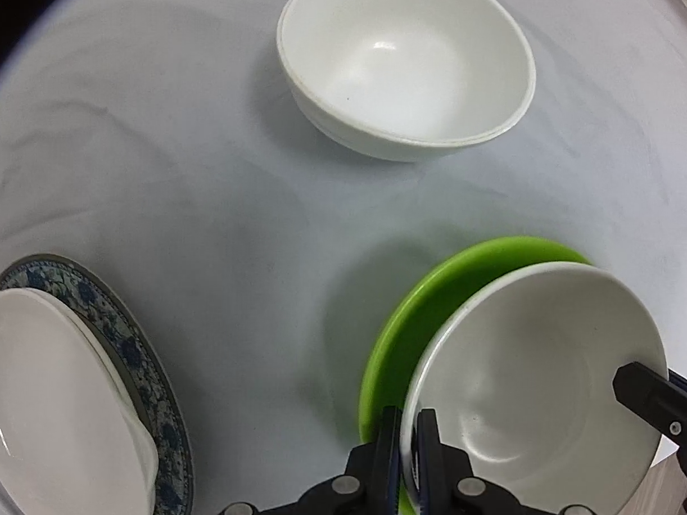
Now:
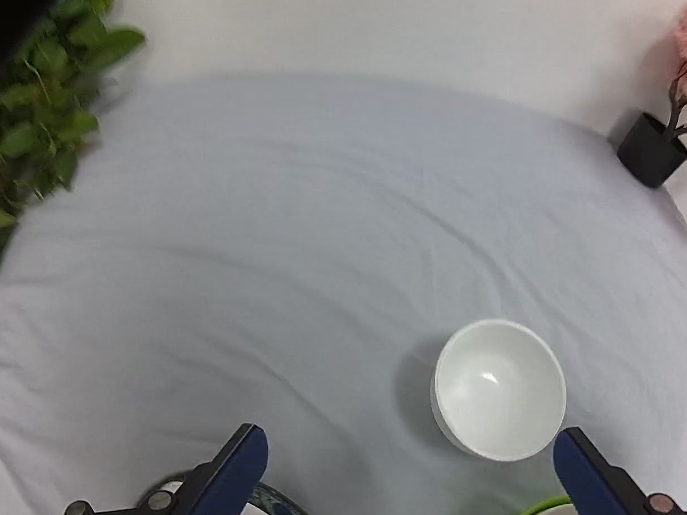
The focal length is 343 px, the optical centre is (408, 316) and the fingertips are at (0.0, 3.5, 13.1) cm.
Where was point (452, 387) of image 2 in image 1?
[338, 71]
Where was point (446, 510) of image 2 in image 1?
[330, 263]
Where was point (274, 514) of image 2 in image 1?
[77, 299]
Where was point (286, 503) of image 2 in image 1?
[88, 280]
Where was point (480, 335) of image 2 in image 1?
out of view
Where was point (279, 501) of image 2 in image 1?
[80, 278]
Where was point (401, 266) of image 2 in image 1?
out of view
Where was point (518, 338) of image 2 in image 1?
out of view
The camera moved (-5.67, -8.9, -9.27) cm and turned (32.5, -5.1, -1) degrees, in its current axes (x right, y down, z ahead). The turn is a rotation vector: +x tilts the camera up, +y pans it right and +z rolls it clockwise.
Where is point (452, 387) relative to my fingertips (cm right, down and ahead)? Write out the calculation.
In image 1: (338, 71)
Lens distortion: too large to triangulate
Depth: about 28.3 cm
Right of the camera: about 3.7 cm
Down from the camera: about 6.0 cm
Offset = (right, down, depth) - fingertips = (3.7, 6.0, 28.3) - (0.0, 3.5, 13.1) = (3.7, 2.5, 15.2) cm
Between the fingers? no
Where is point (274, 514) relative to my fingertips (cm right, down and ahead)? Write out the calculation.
In image 1: (77, 299)
Lens distortion: too large to triangulate
Depth: about 20.5 cm
Right of the camera: about -9.7 cm
Down from the camera: about 14.4 cm
Offset = (right, down, depth) - fingertips = (-9.7, 14.4, 20.5) - (0.0, 3.5, 13.1) = (-9.7, 10.9, 7.4) cm
Between the fingers? no
